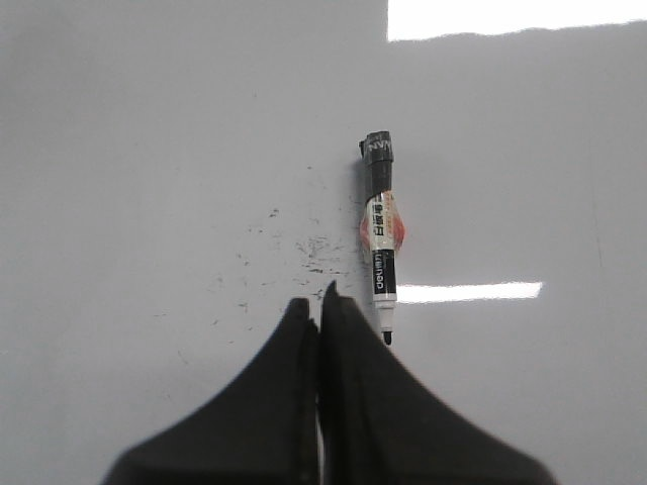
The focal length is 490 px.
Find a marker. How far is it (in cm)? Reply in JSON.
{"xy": [380, 227], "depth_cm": 31.5}
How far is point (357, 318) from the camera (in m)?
0.109
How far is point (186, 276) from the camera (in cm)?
33.8
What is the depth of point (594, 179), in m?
0.344
